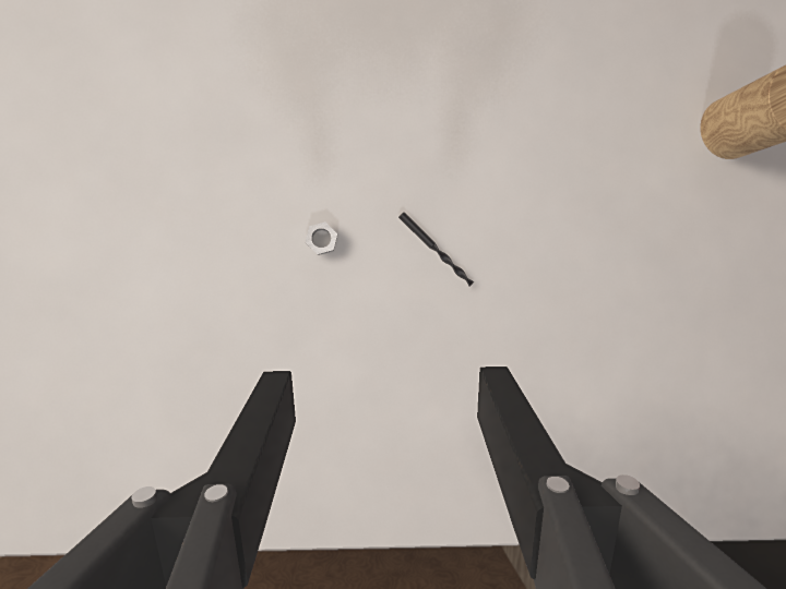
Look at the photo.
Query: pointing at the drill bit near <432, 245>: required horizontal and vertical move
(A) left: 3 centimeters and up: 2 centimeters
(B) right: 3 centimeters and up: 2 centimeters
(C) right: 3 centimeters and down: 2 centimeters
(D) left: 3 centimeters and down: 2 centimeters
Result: B
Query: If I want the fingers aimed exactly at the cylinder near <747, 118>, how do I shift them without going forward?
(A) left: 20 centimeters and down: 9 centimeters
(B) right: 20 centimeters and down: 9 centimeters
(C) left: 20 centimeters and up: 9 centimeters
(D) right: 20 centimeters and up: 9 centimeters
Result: D
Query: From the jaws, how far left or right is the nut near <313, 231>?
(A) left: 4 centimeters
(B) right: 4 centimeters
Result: A
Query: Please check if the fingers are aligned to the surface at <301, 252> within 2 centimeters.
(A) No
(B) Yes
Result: A
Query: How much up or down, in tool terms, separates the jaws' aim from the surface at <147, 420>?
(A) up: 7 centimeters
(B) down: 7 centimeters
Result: B
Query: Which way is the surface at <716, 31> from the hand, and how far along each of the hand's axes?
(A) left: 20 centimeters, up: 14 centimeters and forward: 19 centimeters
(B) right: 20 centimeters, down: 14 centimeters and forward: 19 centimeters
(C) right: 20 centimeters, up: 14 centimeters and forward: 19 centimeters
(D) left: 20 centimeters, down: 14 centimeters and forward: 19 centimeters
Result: C
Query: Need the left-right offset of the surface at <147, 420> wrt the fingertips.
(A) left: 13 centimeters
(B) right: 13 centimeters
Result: A
